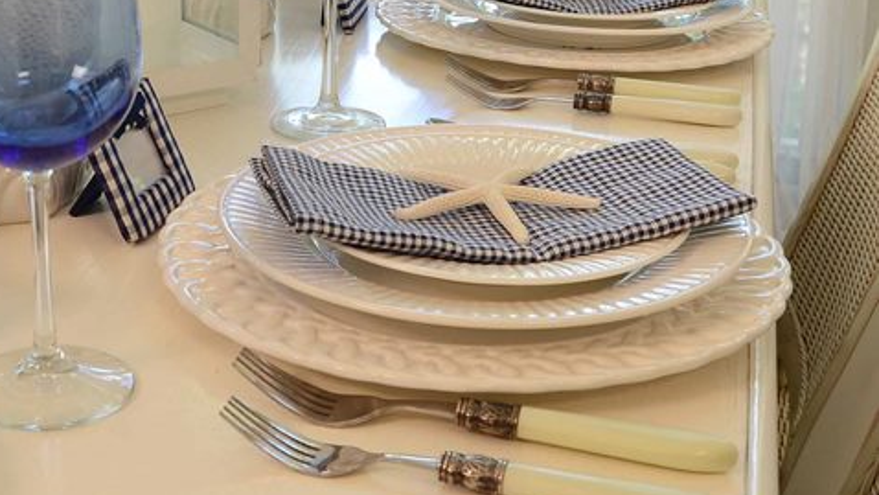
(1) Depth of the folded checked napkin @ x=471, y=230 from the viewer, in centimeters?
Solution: 108.1
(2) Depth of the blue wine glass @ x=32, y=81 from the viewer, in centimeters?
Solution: 93.3
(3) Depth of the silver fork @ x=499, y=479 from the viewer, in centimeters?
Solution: 90.7
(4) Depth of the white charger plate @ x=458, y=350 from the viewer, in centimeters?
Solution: 99.8
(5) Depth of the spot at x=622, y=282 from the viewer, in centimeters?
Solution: 102.8
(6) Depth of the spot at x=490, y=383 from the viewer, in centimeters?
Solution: 96.1
